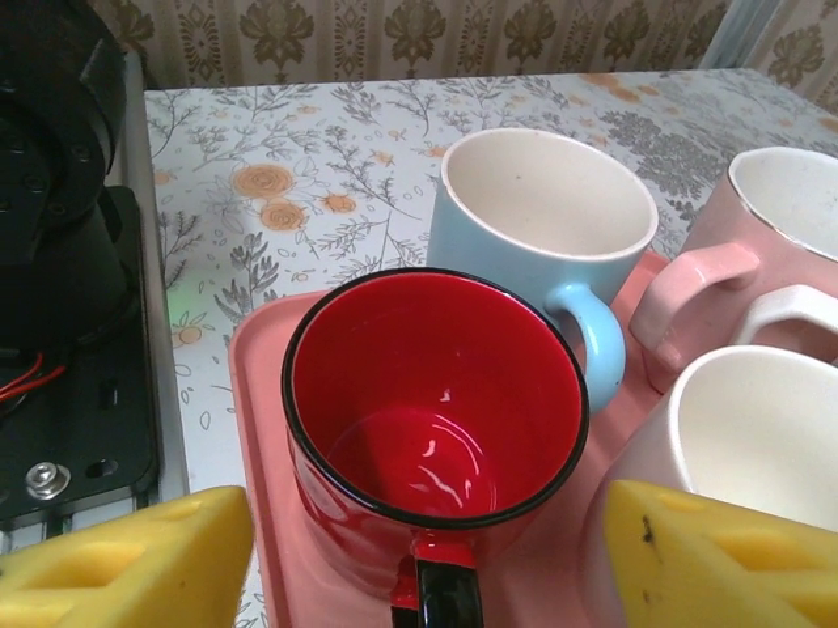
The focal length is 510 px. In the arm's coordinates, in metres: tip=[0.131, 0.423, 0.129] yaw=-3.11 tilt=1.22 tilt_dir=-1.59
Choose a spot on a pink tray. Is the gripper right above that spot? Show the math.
Pink tray: at (259, 383)
Where the gripper would land: (409, 569)
Error right in the picture ~ -0.061 m
Error up in the picture ~ 0.101 m
Picture right, in the arm's axes = (cos(yaw), sin(yaw)) = (cos(-3.11), sin(-3.11)) = (-1.000, -0.032)
Picture up, in the arm's axes = (-sin(yaw), cos(yaw)) = (0.032, -1.000)
Move = error right * picture right + error up * picture up = -0.061 * (-1.000, -0.032) + 0.101 * (0.032, -1.000) = (0.064, -0.099) m
New position = tip + move = (0.131, 0.423) + (0.064, -0.099) = (0.195, 0.324) m
Distance to move = sqrt(0.064**2 + (-0.099)**2) = 0.118 m
Lined up (within 0.02 m)? 0.118 >= 0.02, so no
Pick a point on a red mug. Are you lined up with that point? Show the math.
Red mug: at (439, 393)
Where the gripper would land: (409, 569)
Error right in the picture ~ 0.017 m
Error up in the picture ~ 0.080 m
Picture right, in the arm's axes = (cos(yaw), sin(yaw)) = (cos(-3.11), sin(-3.11)) = (-1.000, -0.032)
Picture up, in the arm's axes = (-sin(yaw), cos(yaw)) = (0.032, -1.000)
Move = error right * picture right + error up * picture up = 0.017 * (-1.000, -0.032) + 0.080 * (0.032, -1.000) = (-0.014, -0.081) m
New position = tip + move = (0.131, 0.423) + (-0.014, -0.081) = (0.117, 0.342) m
Distance to move = sqrt((-0.014)**2 + (-0.081)**2) = 0.082 m
Lined up (within 0.02 m)? 0.082 >= 0.02, so no
